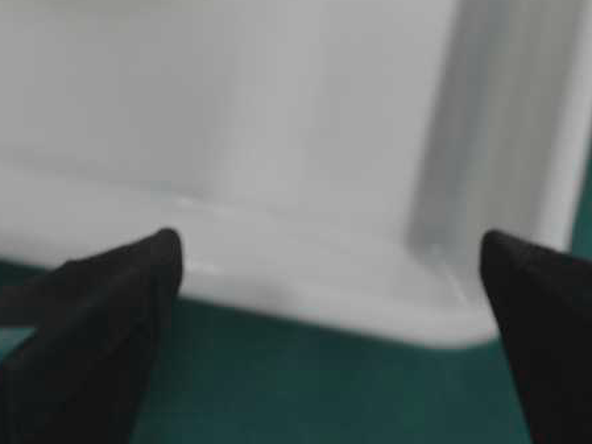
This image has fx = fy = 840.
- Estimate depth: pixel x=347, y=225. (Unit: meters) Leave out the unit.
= 0.260
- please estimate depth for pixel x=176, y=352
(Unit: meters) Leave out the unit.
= 0.262
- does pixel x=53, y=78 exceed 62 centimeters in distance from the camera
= no
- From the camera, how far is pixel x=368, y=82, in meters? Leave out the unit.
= 0.262
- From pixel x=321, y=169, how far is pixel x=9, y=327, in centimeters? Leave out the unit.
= 16.2
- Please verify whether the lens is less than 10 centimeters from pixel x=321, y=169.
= no
